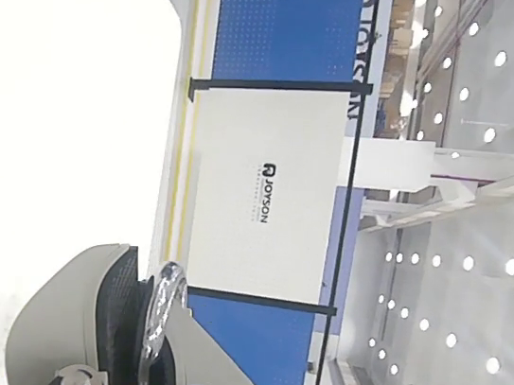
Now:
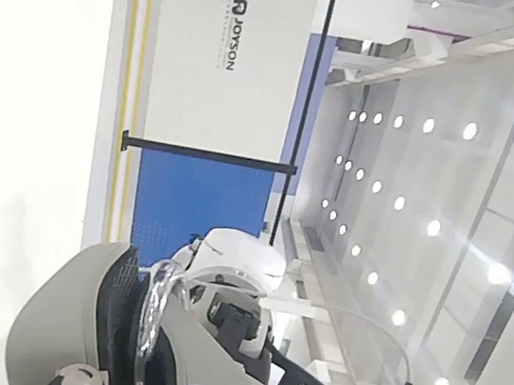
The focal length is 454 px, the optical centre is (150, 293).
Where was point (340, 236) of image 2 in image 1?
[392, 375]
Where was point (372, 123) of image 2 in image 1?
[410, 263]
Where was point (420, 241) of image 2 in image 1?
[481, 379]
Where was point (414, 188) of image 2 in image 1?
[464, 325]
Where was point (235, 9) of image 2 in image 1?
[265, 172]
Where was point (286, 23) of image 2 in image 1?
[312, 180]
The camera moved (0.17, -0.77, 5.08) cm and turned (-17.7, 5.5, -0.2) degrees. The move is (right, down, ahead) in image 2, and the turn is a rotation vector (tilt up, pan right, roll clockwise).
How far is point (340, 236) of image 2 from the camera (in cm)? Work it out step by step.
In image 1: (392, 375)
Lens distortion: small
Corrected for the turn = (392, 375) rotated by (17.7, -5.5, 0.2) degrees = (337, 234)
Parallax in x = 337 - 340 = -3 px, too small to triangulate
Depth ≈ 1036.8 cm
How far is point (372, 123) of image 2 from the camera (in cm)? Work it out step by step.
In image 1: (410, 263)
Lens distortion: small
Corrected for the turn = (410, 263) rotated by (17.7, -5.5, 0.2) degrees = (371, 121)
Parallax in y = 121 - 123 = -2 px, too small to triangulate
Depth ≈ 983.6 cm
